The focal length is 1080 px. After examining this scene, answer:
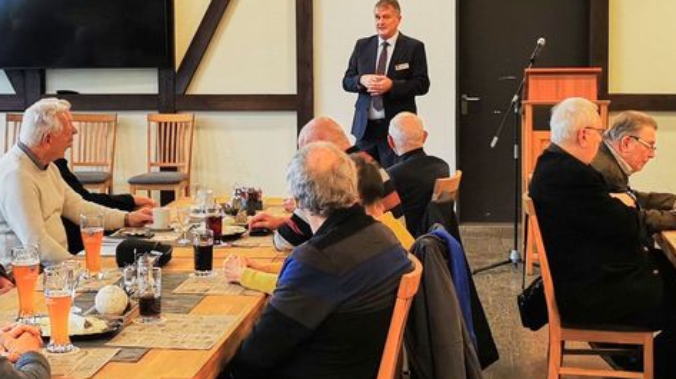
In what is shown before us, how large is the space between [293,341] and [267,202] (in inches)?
114

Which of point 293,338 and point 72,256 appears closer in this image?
point 293,338

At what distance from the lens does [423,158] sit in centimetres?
499

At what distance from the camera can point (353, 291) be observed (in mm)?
2602

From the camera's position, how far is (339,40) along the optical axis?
8676 mm

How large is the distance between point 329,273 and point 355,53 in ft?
15.1

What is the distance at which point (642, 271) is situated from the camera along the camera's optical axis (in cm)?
395

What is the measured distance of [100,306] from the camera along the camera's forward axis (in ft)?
9.40

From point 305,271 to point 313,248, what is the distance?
7 cm

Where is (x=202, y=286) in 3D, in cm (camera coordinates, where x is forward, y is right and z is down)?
(332, -42, 30)

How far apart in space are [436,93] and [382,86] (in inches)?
79.1

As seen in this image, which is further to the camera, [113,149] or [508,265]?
[113,149]

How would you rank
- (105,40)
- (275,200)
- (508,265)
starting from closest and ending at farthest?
(275,200)
(508,265)
(105,40)

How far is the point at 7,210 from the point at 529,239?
11.8 feet

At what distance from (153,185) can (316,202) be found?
5487 mm

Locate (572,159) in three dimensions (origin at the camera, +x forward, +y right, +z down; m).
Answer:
(3.98, 0.86, -0.11)

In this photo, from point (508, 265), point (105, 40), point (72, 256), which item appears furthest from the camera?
point (105, 40)

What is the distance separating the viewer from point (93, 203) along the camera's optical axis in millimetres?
4716

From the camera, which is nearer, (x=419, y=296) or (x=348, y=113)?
(x=419, y=296)

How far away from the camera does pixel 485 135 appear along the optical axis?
8725 millimetres

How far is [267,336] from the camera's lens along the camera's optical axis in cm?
260

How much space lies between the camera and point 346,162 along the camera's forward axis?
284 centimetres

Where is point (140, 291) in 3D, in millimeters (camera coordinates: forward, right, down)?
(2873, -525, 270)
